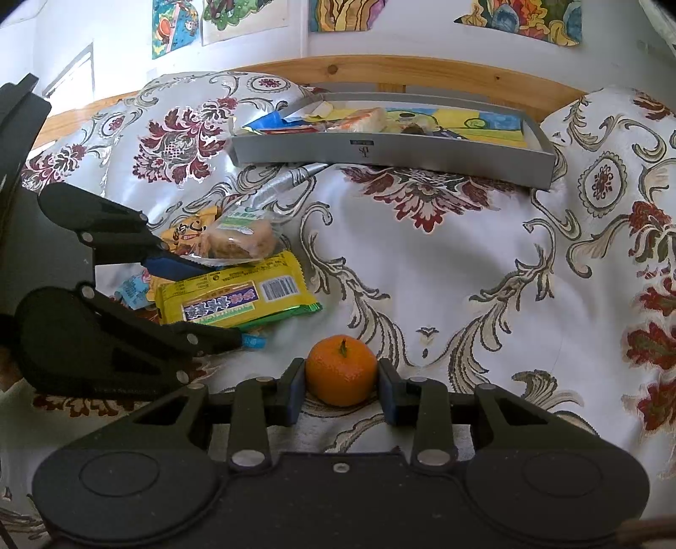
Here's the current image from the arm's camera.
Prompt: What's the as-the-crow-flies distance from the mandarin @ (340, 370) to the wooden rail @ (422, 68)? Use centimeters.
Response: approximately 50.1 cm

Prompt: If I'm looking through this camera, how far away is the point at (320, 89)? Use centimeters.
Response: approximately 48.9 cm

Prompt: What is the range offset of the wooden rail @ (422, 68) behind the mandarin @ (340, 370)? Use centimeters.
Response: approximately 28.0 cm

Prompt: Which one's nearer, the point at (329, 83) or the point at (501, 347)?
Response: the point at (501, 347)

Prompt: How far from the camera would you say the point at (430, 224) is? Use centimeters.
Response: approximately 21.7 cm

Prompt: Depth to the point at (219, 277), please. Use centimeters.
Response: approximately 20.5 cm

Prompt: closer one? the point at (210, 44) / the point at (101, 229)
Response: the point at (101, 229)

